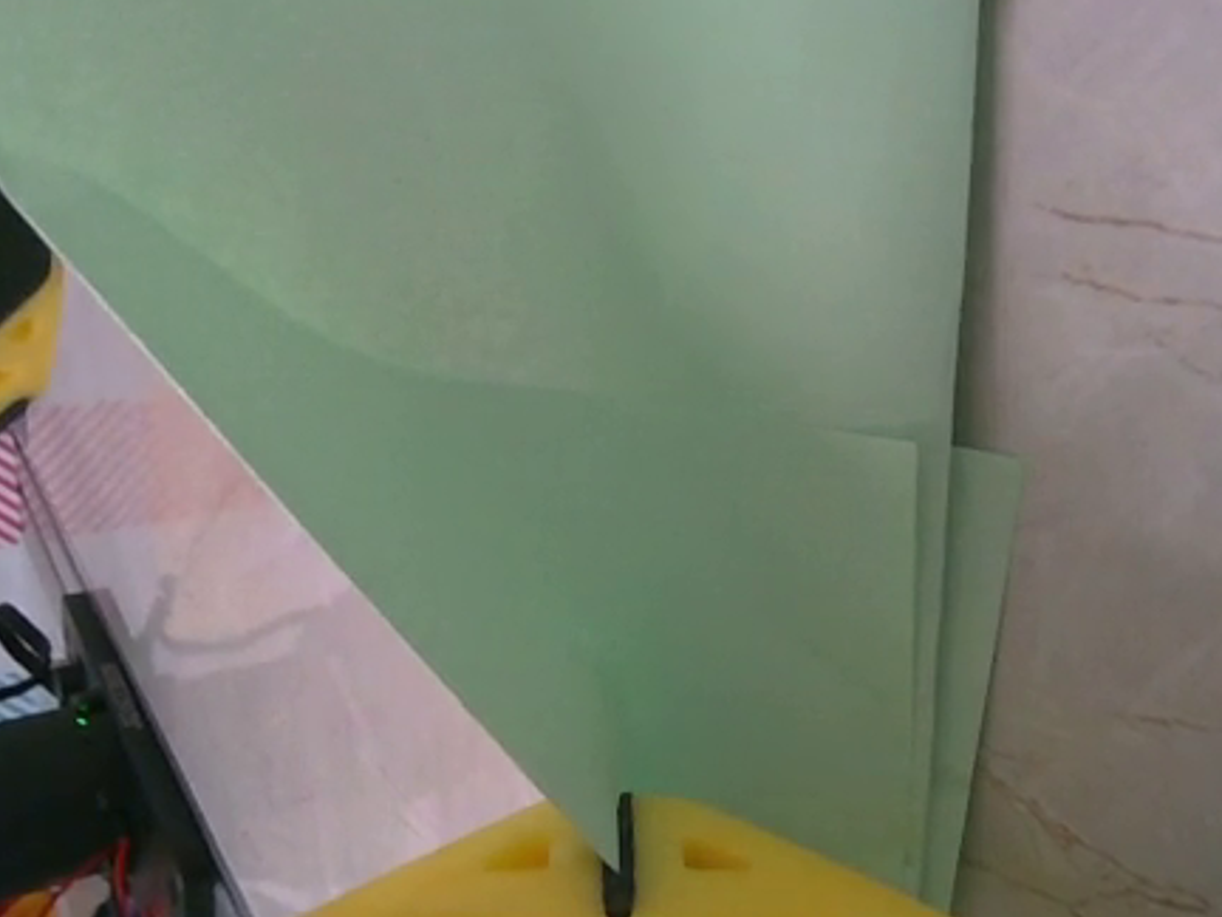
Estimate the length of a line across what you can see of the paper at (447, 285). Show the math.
Physical span ≈ 6.6 cm
Edge pixels: (74, 262), (957, 318)
Apparent span = sqrt((957 - 74)^2 + (318 - 262)^2) = 885 px
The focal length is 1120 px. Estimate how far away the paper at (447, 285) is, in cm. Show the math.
Distance from the camera = focal length * physical span / apparent span = 1120 * 6.6 / 885 = 8.4 cm
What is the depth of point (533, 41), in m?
0.091
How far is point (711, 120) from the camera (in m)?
0.091
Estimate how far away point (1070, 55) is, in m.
0.075
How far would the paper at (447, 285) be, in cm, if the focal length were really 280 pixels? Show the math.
Distance from the camera = focal length * physical span / apparent span = 280 * 6.6 / 885 = 2.1 cm
